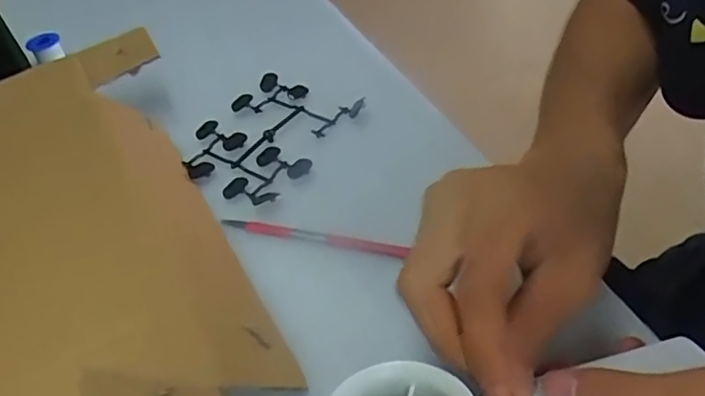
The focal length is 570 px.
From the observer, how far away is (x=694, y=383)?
0.190 metres

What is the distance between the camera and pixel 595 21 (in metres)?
0.370

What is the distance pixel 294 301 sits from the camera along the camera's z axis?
12.38 inches

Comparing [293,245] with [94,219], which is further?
[94,219]

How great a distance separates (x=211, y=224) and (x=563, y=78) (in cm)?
27.3

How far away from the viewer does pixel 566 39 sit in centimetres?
39.2

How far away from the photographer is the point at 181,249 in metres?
0.436

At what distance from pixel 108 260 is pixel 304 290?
0.577ft

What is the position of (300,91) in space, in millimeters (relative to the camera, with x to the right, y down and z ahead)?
(-42, -85, 455)

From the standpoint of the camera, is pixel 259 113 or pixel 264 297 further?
pixel 259 113

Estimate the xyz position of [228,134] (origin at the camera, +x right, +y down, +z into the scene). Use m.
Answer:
(-0.091, -0.047, 0.416)

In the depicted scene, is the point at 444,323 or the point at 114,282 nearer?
the point at 444,323

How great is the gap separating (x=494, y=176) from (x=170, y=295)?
309 mm

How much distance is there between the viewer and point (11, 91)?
1.238ft

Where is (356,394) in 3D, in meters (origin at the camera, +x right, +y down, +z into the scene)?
(0.001, 0.077, 0.222)

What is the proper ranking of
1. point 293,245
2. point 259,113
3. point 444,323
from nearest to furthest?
point 444,323
point 293,245
point 259,113

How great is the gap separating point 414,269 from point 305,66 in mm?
1004

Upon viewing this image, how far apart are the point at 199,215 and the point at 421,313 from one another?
26.0cm

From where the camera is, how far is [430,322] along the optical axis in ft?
0.714

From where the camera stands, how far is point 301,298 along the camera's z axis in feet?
1.037

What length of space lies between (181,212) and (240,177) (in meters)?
0.067

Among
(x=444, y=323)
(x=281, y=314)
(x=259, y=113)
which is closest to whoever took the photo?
(x=444, y=323)

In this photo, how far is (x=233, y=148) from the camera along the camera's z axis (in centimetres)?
40.6
